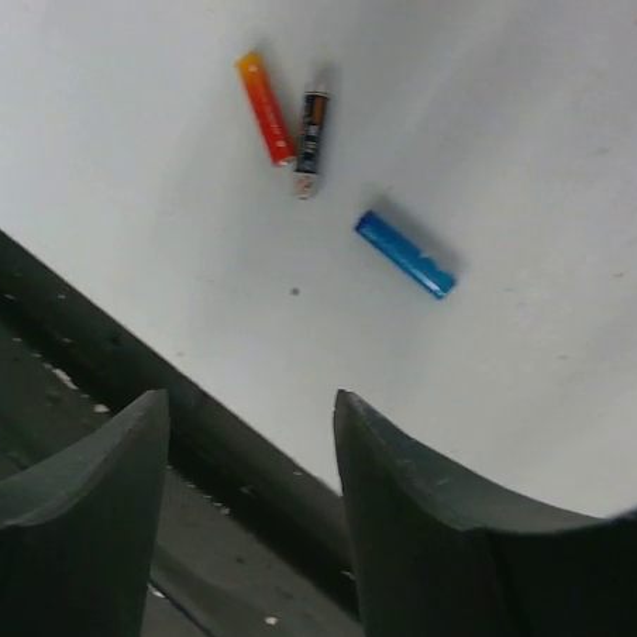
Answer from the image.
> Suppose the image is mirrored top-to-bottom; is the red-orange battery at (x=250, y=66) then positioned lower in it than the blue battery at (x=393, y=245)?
Yes.
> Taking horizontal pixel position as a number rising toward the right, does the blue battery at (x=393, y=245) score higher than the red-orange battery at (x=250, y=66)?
Yes.
